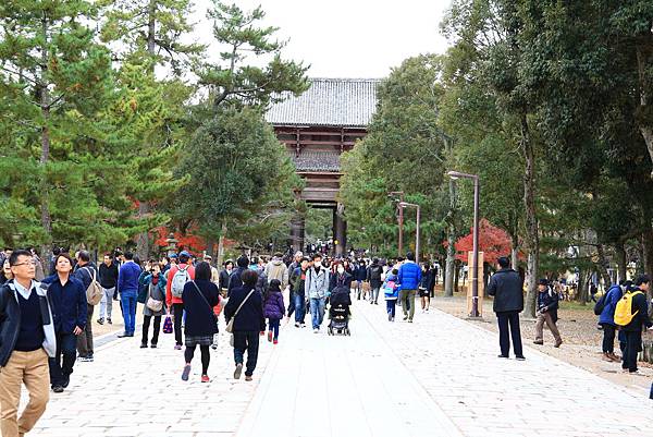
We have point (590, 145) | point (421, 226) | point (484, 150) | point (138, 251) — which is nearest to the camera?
point (590, 145)

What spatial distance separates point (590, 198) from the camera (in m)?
30.1

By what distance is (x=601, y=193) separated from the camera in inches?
1087

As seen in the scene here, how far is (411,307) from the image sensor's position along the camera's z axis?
21.4 m

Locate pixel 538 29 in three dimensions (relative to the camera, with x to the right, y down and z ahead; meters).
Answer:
(5.00, -4.44, 19.08)

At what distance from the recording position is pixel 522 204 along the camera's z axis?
97.6 ft

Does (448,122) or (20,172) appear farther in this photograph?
(448,122)

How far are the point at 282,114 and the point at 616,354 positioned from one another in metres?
49.4

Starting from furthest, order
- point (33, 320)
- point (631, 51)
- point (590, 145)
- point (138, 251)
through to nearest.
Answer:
point (138, 251) → point (590, 145) → point (631, 51) → point (33, 320)

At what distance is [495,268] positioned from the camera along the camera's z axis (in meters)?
51.1

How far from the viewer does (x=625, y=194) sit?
26.4m

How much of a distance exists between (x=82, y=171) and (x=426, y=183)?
24.2 metres

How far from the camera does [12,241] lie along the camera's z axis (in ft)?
66.9

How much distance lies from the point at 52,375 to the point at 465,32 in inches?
868

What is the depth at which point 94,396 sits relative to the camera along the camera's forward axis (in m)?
9.14

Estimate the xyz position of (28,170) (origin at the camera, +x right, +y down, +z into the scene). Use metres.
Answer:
(-6.92, -1.11, 18.80)

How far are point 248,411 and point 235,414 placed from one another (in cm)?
19

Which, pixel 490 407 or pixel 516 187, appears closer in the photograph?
pixel 490 407

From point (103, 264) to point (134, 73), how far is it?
46.9 feet

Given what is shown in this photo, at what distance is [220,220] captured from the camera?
122 ft

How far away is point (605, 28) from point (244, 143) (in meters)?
22.0

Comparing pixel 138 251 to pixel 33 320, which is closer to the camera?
pixel 33 320

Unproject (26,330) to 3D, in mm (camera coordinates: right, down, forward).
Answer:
(-2373, 887, 6398)
